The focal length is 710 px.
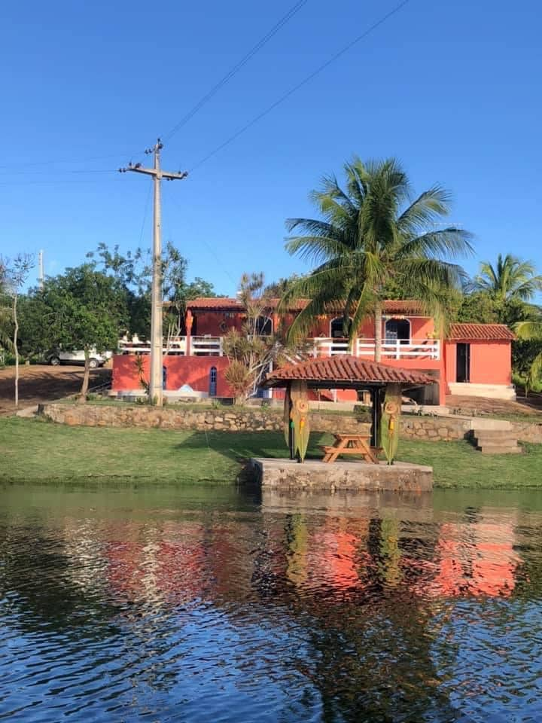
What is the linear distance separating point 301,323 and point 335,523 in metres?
14.0

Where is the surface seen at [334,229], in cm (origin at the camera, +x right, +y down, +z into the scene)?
(235, -489, 2627)

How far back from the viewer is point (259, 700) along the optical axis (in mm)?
5309

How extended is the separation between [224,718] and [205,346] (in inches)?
1142

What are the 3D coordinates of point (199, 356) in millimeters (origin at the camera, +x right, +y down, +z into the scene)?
(-3216, -219, 31766)

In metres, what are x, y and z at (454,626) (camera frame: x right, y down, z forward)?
(1.84, 2.66, 7.12)

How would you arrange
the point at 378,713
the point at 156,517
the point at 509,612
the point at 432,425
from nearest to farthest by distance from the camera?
the point at 378,713 → the point at 509,612 → the point at 156,517 → the point at 432,425

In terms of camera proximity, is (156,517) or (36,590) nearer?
(36,590)

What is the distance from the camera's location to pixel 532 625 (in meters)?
7.25

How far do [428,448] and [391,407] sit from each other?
4.30 meters

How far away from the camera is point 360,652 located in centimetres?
628

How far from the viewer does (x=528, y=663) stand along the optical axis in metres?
6.20

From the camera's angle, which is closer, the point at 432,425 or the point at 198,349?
the point at 432,425

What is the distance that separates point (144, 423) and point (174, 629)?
58.7 feet

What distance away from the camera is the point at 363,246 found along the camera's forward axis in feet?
84.4

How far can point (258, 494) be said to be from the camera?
17109 millimetres

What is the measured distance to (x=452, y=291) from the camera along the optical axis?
2575 centimetres

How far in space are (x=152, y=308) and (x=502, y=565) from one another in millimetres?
18587

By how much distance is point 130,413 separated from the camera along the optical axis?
80.2ft

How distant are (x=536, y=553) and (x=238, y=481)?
9370 millimetres

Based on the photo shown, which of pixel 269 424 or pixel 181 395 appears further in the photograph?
pixel 181 395

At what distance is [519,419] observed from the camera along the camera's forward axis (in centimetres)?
2686

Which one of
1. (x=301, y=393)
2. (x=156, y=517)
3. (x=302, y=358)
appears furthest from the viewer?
(x=302, y=358)
